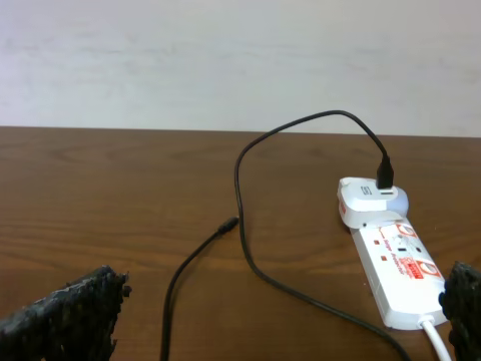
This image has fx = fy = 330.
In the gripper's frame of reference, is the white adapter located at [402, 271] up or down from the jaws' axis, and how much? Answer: The gripper should go 124 millimetres down.
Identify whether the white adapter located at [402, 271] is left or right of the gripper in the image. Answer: For the white adapter located at [402, 271], it's right.
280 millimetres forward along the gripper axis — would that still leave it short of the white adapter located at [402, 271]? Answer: nope
